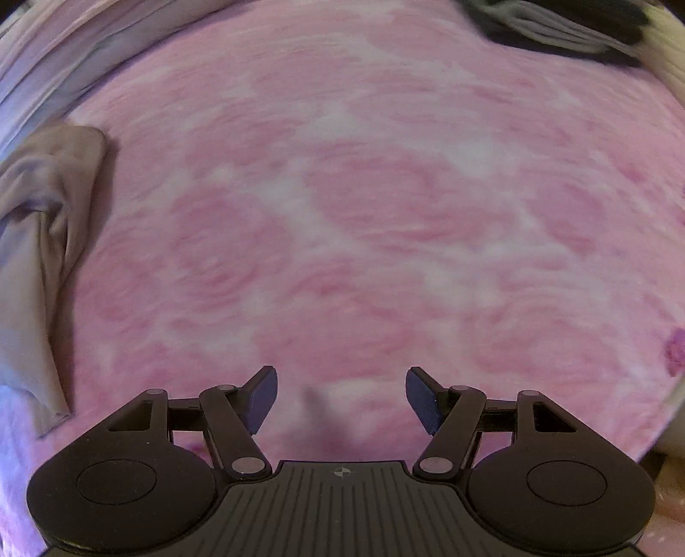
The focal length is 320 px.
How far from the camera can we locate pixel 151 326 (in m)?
0.224

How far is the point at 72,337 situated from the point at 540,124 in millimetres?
518

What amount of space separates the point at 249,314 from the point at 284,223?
74mm

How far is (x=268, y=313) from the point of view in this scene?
0.714 ft

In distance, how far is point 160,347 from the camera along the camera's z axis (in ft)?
0.716

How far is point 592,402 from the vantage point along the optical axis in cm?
17.4

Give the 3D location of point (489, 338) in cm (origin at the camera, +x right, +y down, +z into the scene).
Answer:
(10.2, 3.0, 19.8)

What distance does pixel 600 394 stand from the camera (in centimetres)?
17.4

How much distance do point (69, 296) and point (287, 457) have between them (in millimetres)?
275

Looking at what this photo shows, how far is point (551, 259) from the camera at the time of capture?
0.208 metres

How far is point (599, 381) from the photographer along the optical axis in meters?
0.177

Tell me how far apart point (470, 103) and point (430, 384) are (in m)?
0.286

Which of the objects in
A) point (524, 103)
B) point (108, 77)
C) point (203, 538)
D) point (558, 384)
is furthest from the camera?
point (108, 77)

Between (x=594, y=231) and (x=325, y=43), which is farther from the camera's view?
(x=325, y=43)

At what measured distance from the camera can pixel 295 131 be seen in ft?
0.872

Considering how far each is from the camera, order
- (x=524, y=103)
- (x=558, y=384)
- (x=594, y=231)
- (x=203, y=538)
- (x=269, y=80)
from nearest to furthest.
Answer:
(x=203, y=538) → (x=558, y=384) → (x=594, y=231) → (x=524, y=103) → (x=269, y=80)

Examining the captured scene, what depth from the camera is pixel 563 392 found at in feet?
0.589

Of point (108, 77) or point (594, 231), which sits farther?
point (108, 77)

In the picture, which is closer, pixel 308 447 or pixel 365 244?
pixel 308 447

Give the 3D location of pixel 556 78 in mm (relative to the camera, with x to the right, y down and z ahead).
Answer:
(279, -276, 266)

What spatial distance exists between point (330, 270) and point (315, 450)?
123 millimetres

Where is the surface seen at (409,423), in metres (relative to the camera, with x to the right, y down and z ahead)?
(0.045, 0.082, 0.188)

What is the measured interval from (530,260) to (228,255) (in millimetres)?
231
